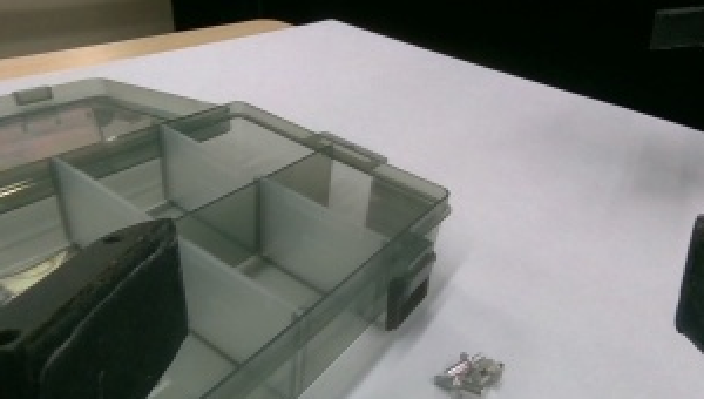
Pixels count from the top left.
Which has the larger distance to the camera, point (315,207) or point (522,102)? point (522,102)
How do point (672,376) and point (641,289) compare, which is closer to the camera? point (672,376)
Straight-line distance, point (641,289) to point (430,289) in millimetres? Digits only. 108
Compute the depth of point (301,395) in camera coordinates. [millimetres] Digits only. 170
Estimate how far from the lens point (430,289) is. [millimetres] Digits only. 222
